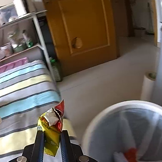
Can you measure the white trash bin @ [135, 106] to the wooden door @ [82, 14]? Measure in centimetres. Number only. -> 115.5
Estimate the distance between the camera and the spot at [34, 117]. Measure in centimetres. Number only. -> 23.8
Using depth, how far is the spot at [144, 30] from the spot at [56, 21]? Measure in centimetres. Number only. -> 247.8
closest to cam between the wooden door @ [82, 14] and the white trash bin @ [135, 106]? -> white trash bin
